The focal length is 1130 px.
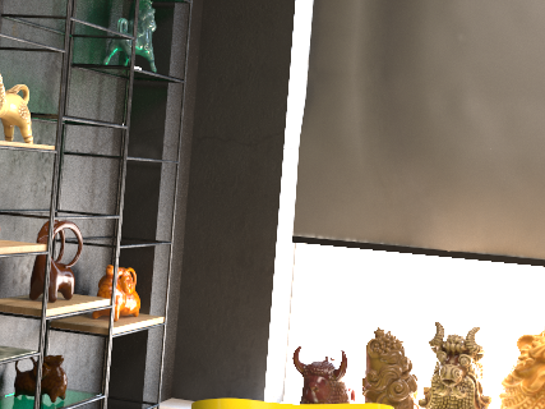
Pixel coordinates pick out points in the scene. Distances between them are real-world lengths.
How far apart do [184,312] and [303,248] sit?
0.61 meters

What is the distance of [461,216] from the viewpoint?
465 cm

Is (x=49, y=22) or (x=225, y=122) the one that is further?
(x=225, y=122)

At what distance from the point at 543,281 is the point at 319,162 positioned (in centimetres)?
109

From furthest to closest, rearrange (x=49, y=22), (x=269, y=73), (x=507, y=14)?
(x=269, y=73), (x=507, y=14), (x=49, y=22)

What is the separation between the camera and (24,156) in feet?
13.5

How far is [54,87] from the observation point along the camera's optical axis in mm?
4255

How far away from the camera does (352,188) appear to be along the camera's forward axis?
15.8 feet

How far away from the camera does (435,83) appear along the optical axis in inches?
184

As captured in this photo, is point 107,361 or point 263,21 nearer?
point 107,361

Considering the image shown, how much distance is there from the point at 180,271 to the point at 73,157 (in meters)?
0.87

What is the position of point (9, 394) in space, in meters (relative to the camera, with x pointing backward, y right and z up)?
(-4.16, -0.95, -0.68)

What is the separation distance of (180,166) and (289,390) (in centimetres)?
115

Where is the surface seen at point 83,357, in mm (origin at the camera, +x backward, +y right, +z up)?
(-4666, -769, -620)

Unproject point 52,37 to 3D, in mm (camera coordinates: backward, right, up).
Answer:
(-4213, -818, 622)

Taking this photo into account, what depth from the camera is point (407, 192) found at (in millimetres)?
4743

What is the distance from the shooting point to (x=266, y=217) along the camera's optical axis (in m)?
4.94

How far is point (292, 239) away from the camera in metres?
4.91

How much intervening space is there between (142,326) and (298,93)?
126 cm

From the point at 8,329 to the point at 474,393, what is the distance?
66.2 inches

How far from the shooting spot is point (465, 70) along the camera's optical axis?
465cm

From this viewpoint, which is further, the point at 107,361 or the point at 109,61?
the point at 109,61

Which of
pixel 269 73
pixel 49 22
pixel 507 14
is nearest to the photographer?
pixel 49 22
